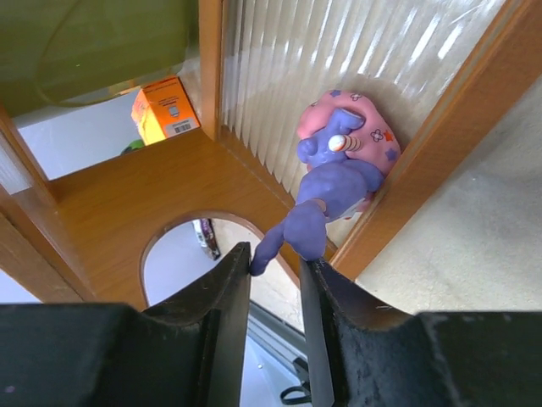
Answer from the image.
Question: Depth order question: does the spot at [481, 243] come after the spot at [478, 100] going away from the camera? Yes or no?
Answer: yes

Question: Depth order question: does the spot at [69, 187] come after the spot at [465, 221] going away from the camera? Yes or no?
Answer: yes

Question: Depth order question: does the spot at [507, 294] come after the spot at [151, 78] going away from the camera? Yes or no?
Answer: no

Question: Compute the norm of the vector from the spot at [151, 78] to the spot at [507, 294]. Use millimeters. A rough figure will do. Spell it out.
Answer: two hundred sixty-seven millimetres

